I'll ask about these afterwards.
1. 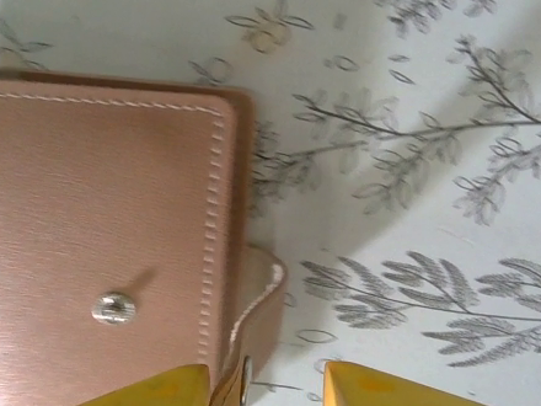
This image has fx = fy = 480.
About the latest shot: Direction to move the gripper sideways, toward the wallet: left.
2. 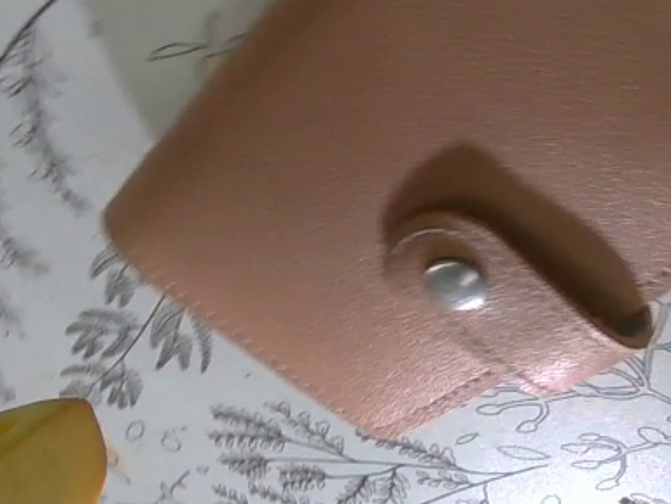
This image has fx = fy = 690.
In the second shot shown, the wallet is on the right.
